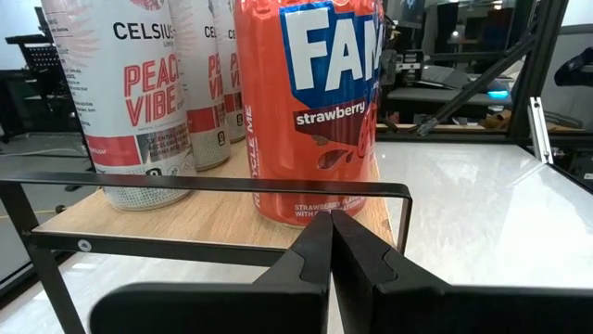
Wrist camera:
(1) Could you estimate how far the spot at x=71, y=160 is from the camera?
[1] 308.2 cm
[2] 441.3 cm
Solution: 1
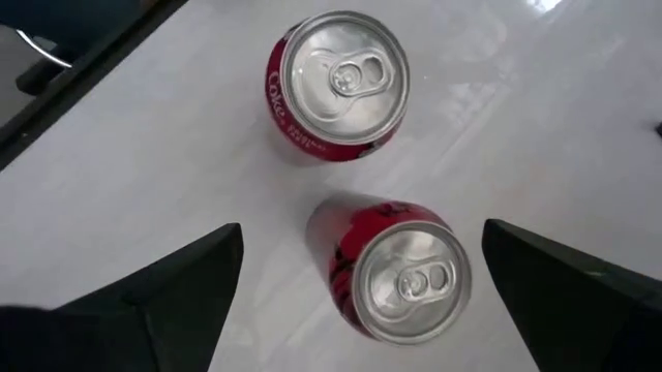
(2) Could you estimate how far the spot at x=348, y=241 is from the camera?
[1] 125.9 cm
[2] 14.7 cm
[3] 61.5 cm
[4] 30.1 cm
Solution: 2
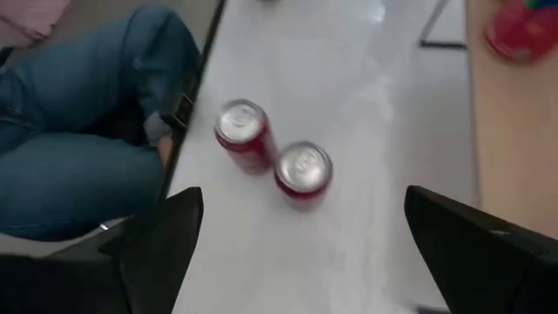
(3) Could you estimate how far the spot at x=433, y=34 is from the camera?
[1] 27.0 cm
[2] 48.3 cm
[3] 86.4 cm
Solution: 2
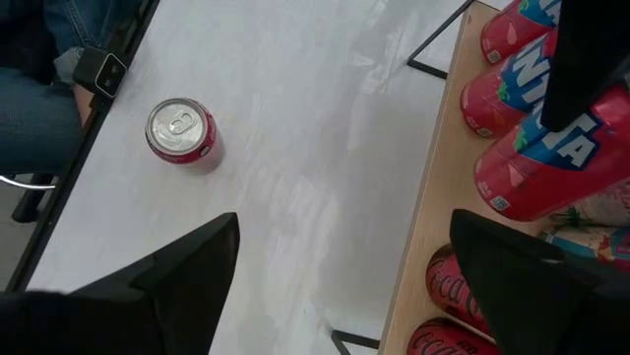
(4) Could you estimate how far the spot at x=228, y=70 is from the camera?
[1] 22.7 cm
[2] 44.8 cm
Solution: 2
